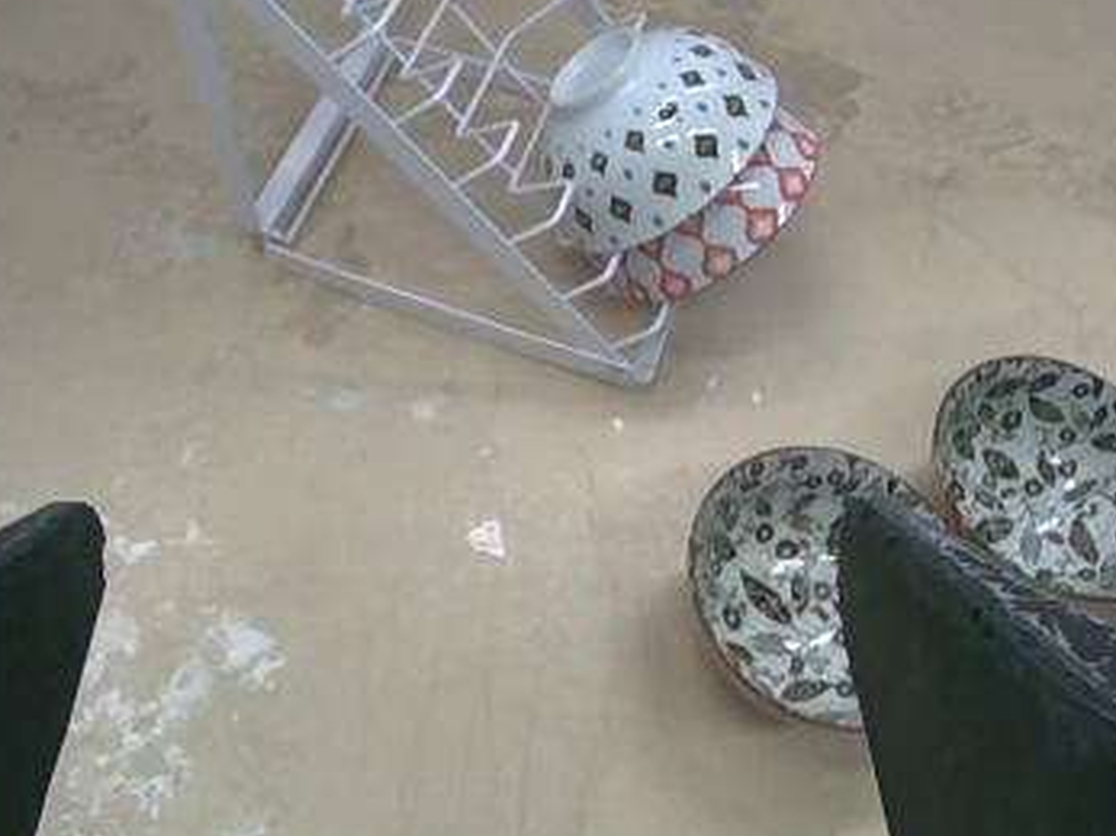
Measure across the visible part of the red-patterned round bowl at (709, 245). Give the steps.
Actual span ≈ 10.6 cm
Edges: (638, 300), (814, 139)
Span in the image = √((814 − 638)² + (300 − 139)²) = 239 px
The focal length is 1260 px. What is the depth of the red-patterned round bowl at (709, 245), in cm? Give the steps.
Distance = focal length × actual span ÷ span in the image = 1260 × 10.6 ÷ 239 = 55.9 cm
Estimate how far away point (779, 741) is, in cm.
50.9
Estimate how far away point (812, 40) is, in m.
0.758
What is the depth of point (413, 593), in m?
0.523
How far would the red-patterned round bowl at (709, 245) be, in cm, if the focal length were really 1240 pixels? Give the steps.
Distance = focal length × actual span ÷ span in the image = 1240 × 10.6 ÷ 239 = 55.0 cm
